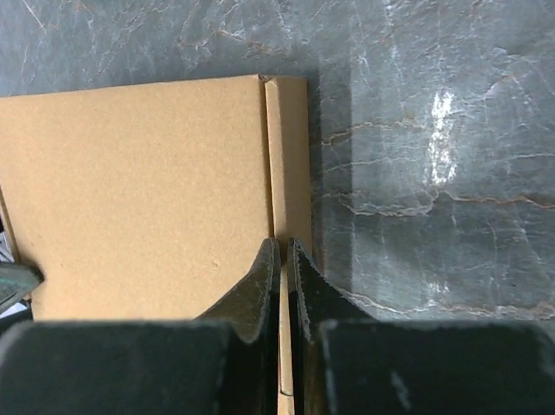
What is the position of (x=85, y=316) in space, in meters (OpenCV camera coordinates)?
(-0.114, 0.065, 0.238)

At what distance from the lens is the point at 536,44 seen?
10.2 centimetres

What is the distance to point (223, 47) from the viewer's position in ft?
0.615

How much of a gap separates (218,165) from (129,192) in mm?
56

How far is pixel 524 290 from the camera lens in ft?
0.392

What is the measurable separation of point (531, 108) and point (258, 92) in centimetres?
8.5

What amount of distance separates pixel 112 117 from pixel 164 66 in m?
0.064

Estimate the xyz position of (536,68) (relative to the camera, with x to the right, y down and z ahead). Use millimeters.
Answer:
(71, -38, 103)

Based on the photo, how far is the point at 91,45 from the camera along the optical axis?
0.282 meters

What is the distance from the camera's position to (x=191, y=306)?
187mm

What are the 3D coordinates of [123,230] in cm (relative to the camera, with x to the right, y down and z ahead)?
(-7.6, 1.1, 19.6)

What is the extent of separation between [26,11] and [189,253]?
32.7 centimetres

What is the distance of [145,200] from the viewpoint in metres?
0.182

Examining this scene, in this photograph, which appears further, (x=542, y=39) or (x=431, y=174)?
(x=431, y=174)

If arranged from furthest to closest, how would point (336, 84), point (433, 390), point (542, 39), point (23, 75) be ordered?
point (23, 75) → point (336, 84) → point (542, 39) → point (433, 390)

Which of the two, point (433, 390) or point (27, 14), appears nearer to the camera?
point (433, 390)

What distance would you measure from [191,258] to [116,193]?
0.165 feet

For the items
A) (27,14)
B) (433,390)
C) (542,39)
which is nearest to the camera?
(433,390)

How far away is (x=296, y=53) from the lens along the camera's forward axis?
0.158 metres

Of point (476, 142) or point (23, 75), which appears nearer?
point (476, 142)

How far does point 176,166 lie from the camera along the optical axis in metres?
0.167

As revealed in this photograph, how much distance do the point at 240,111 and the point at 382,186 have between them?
60 millimetres

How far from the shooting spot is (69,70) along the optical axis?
32.1cm
